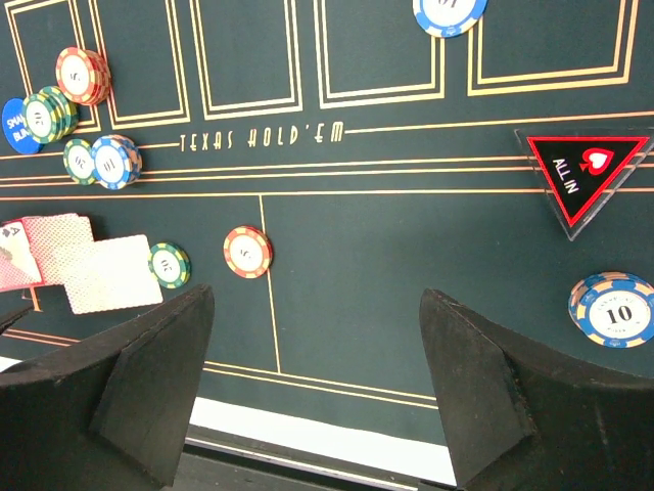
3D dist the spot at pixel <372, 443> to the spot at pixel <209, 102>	0.291m
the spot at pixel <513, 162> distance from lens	0.233m
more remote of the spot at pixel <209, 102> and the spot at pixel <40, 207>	the spot at pixel <40, 207>
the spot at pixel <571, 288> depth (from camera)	0.240m
